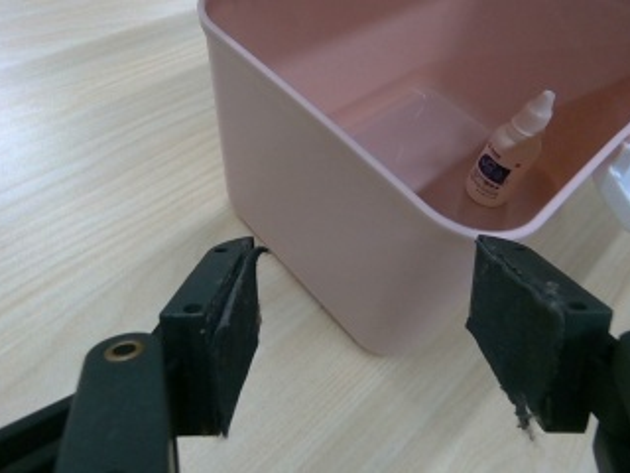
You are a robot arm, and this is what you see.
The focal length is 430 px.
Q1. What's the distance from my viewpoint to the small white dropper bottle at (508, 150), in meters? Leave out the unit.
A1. 0.250

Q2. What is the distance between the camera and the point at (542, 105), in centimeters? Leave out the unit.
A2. 23.0

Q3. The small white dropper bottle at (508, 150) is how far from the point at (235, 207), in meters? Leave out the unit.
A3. 0.166

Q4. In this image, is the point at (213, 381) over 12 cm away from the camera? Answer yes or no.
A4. no

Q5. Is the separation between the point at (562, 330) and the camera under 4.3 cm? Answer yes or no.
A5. no

